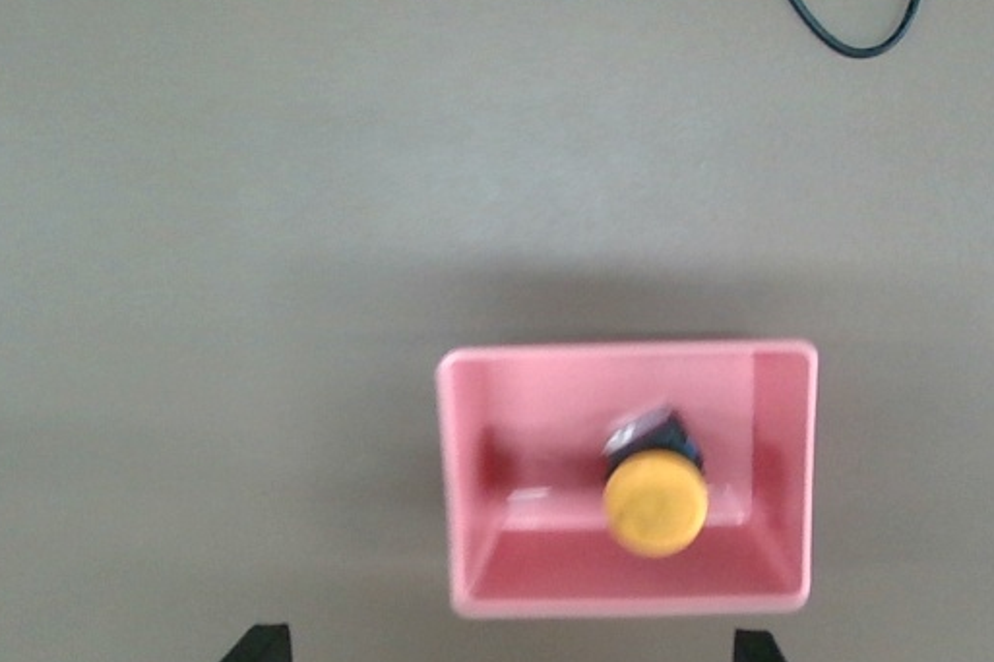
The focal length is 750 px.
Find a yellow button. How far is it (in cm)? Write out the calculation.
Position in the image: (655, 490)
Endpoints: (655, 450), (655, 556)
Span in the image = 556 - 450 = 106 px
Real span: about 4.1 cm
Depth = focal length * real span / span in the image = 750 * 4.1 / 106 = 29.0 cm
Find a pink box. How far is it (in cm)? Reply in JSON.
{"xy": [531, 413], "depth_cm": 36.5}
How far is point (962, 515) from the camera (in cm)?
37.2
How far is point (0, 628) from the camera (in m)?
0.390
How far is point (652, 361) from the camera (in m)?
0.358
